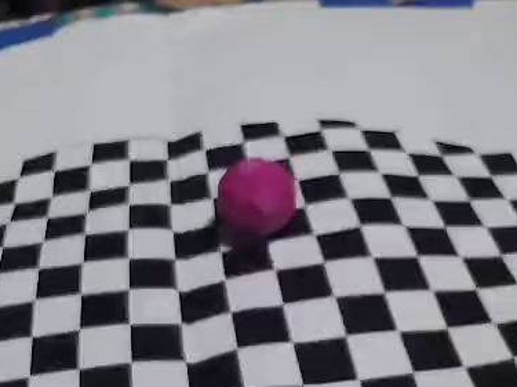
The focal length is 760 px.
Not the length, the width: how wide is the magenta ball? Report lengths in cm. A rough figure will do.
3 cm
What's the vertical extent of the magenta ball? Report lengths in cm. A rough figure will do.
3 cm
